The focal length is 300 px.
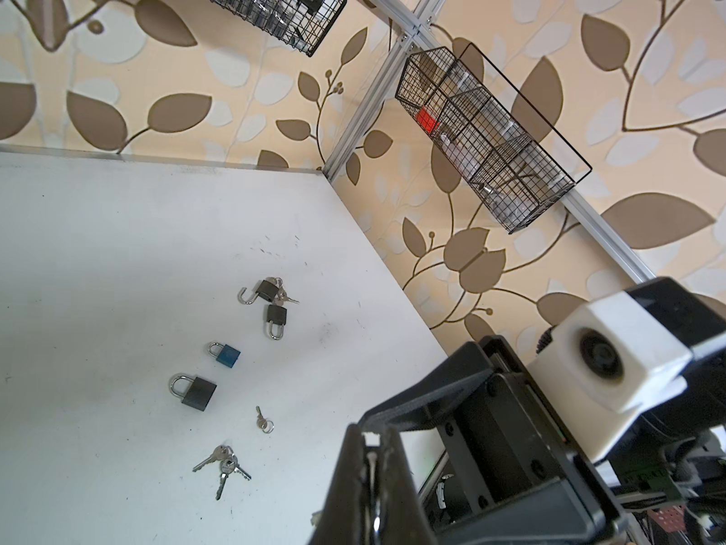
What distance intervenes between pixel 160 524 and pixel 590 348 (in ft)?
1.362

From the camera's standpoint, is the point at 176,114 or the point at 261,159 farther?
the point at 261,159

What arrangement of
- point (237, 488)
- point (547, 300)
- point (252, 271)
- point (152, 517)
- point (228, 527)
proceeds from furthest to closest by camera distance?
point (547, 300) → point (252, 271) → point (237, 488) → point (228, 527) → point (152, 517)

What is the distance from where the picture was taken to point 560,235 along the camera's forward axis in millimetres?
615

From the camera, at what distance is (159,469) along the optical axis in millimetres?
340

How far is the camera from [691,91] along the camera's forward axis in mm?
467

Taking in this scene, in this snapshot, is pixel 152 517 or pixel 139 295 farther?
pixel 139 295

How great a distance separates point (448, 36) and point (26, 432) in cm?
91.3

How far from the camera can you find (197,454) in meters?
0.366

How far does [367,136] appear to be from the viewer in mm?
871

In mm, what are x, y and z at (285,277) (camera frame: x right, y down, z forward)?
(-149, 10, 597)

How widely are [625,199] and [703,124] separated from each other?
13.7cm

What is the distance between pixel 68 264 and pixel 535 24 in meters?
0.861

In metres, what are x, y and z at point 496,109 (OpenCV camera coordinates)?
(0.279, -0.316, 0.619)

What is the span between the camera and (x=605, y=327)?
0.363 ft

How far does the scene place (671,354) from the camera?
0.098 meters

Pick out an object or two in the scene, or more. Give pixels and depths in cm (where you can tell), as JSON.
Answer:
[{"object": "shut black padlock", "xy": [276, 319], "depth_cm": 51.9}, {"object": "small blue padlock", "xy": [225, 354], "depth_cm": 44.0}, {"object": "ring", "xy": [262, 419]}, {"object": "larger black padlock", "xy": [194, 390], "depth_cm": 39.3}]

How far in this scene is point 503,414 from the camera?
16.2cm
